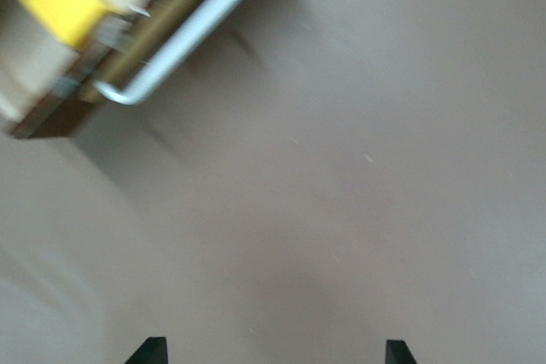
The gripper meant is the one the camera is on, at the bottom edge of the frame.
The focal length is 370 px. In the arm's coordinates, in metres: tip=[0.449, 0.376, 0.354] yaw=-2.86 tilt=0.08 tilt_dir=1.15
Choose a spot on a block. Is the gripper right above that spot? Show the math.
Block: at (63, 7)
Going straight down, the gripper lands at: (308, 210)
Offset right in the image ≈ -0.216 m
Offset up in the image ≈ 0.217 m
Image right, in the arm's axes = (cos(yaw), sin(yaw)) = (cos(-2.86), sin(-2.86)) = (-0.961, -0.278)
Image up, in the arm's axes = (-sin(yaw), cos(yaw)) = (0.278, -0.961)
Move = offset right · image right + offset up · image up = -0.216 · (-0.961, -0.278) + 0.217 · (0.278, -0.961) = (0.268, -0.148) m
Target = tip + move = (0.449, 0.376) + (0.268, -0.148) = (0.717, 0.228) m
Length of the move = √(0.268² + (-0.148)²) = 0.306 m
Lined up (within 0.02 m)? 0.306 ≥ 0.02, so no
